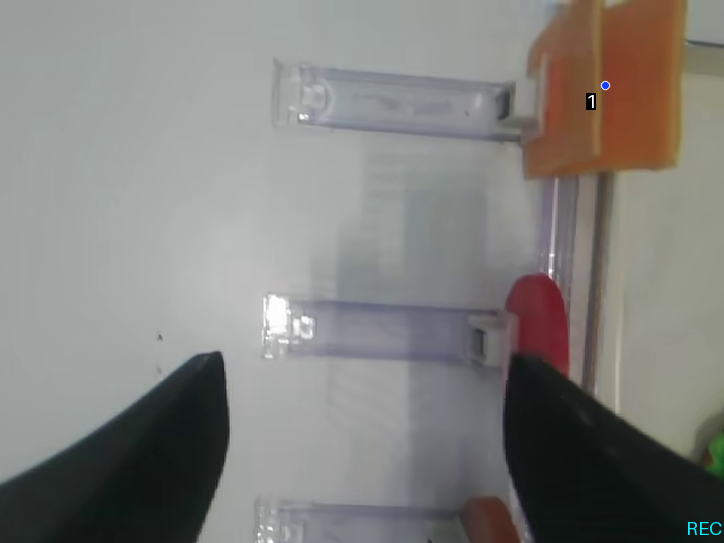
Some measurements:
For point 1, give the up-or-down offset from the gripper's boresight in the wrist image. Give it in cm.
Up 4.6 centimetres
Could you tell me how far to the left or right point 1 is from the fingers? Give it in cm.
Right 11.1 centimetres
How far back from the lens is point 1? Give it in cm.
Approximately 25.4 centimetres
